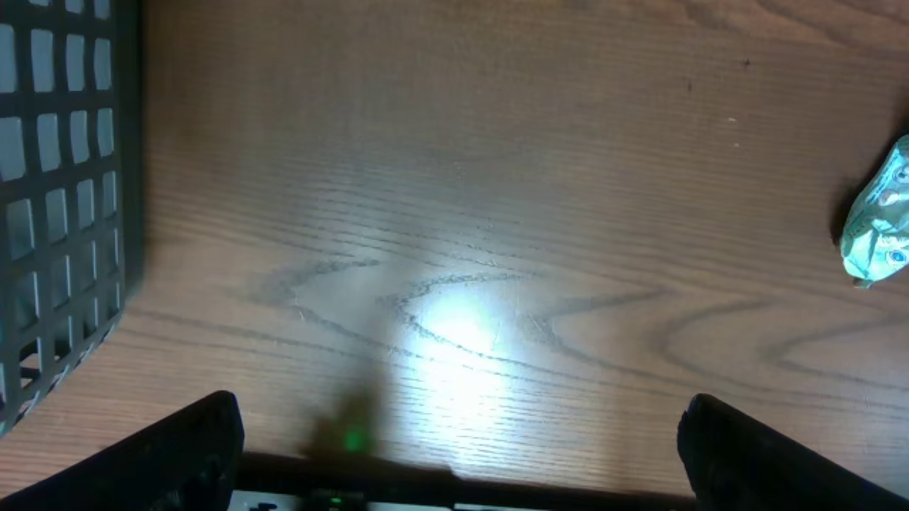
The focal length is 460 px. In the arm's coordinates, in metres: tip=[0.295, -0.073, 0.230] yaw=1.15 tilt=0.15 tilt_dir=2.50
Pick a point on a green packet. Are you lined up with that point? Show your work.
Green packet: pixel (875, 233)
Where the gripper would land: (445, 198)
Offset right in the image ≈ 0.283 m
Offset up in the image ≈ -0.013 m
Image right, in the arm's axes = (cos(yaw), sin(yaw)) = (cos(1.15), sin(1.15)) = (0.408, 0.913)
Image up, in the arm's axes = (-sin(yaw), cos(yaw)) = (-0.913, 0.408)
Move = offset right × image right + offset up × image up = 0.283 × (0.408, 0.913) + (-0.013) × (-0.913, 0.408) = (0.127, 0.253) m
Target = tip + move = (0.295, -0.073) + (0.127, 0.253) = (0.422, 0.180) m
Distance to move = √(0.127² + 0.253²) = 0.283 m
Lined up (within 0.02 m)? 0.283 ≥ 0.02, so no
